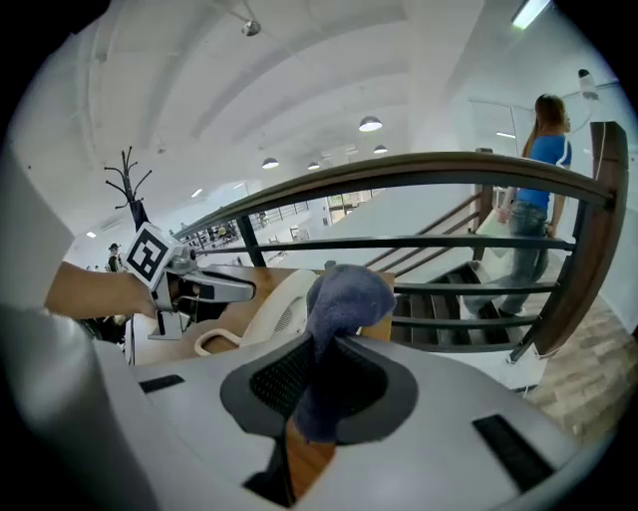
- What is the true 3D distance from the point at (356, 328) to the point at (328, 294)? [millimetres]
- Roughly 31 millimetres
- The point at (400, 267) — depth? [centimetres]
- Roughly 208.9 centimetres
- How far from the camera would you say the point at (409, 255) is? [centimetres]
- Roughly 198.4 centimetres
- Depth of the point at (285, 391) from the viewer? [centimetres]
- Roughly 7.2 centimetres
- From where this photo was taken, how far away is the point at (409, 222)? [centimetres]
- Roughly 186.3 centimetres
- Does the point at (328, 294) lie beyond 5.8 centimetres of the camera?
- Yes
